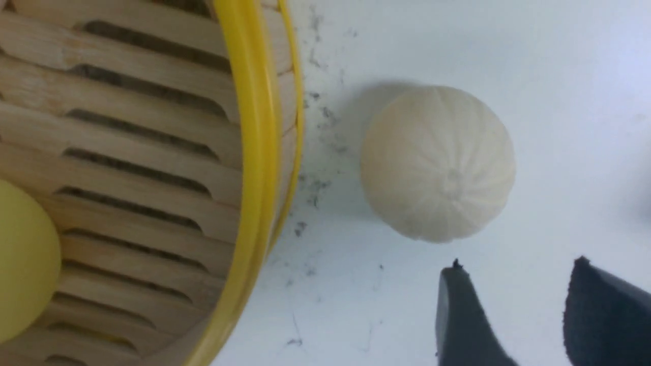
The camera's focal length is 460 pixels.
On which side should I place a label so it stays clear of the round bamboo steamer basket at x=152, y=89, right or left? Right.
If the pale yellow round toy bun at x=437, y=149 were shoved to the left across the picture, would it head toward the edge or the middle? The middle.
